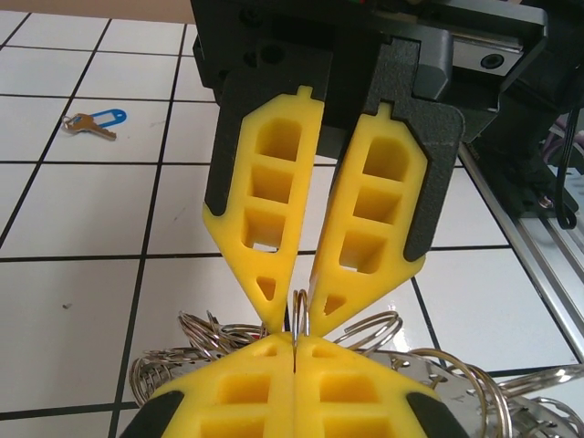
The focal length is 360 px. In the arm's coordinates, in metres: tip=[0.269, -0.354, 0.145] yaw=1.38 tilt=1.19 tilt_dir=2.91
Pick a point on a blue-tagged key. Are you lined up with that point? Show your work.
Blue-tagged key: pixel (92, 121)
Going straight down, the gripper lands: below the image
Gap right in the image ≈ -0.183 m
Gap up in the image ≈ 0.264 m
Image right, in the arm's axes = (cos(yaw), sin(yaw)) = (cos(1.38), sin(1.38)) = (0.190, 0.982)
Image up, in the arm's axes = (-sin(yaw), cos(yaw)) = (-0.982, 0.190)
Move = gap right × image right + gap up × image up = -0.183 × (0.190, 0.982) + 0.264 × (-0.982, 0.190) = (-0.294, -0.130) m
Goal = tip + move = (0.269, -0.354) + (-0.294, -0.130) = (-0.025, -0.484) m
Length of the move = √((-0.294)² + (-0.130)²) = 0.321 m
Lined up (within 0.02 m)? 0.321 ≥ 0.02, so no
